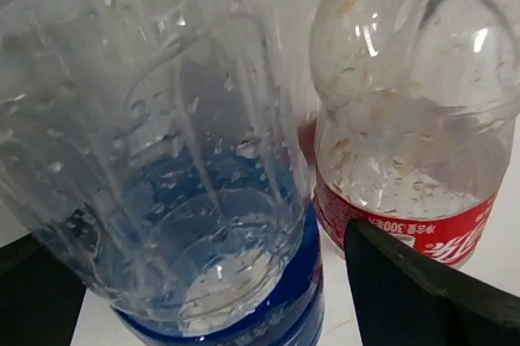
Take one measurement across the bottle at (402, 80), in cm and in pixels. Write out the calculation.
Physical size ~ 5.5 cm
Edge pixels: (310, 54), (516, 114)
Size in the image = sqrt((516 - 310)**2 + (114 - 54)**2) = 215 px
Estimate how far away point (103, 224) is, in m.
0.113
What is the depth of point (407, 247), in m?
0.113
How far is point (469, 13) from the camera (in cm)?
10.2
